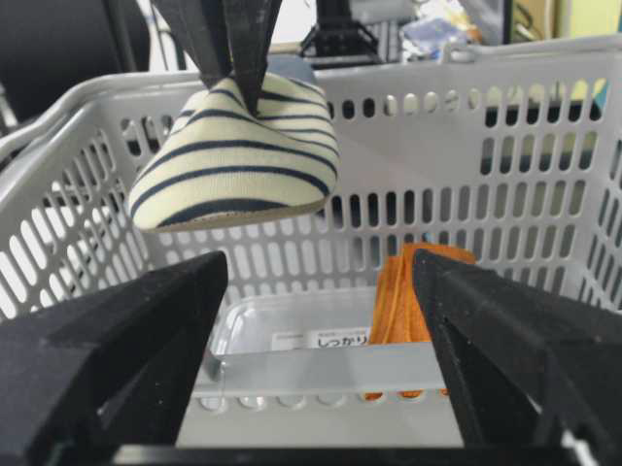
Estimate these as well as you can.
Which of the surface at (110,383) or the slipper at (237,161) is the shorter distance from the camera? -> The surface at (110,383).
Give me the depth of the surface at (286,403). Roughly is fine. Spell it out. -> Twenty-four centimetres.
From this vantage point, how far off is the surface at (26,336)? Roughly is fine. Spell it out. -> Nine centimetres.
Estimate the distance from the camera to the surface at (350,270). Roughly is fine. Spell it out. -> Forty-nine centimetres.
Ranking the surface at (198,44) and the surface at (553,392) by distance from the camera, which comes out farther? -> The surface at (198,44).
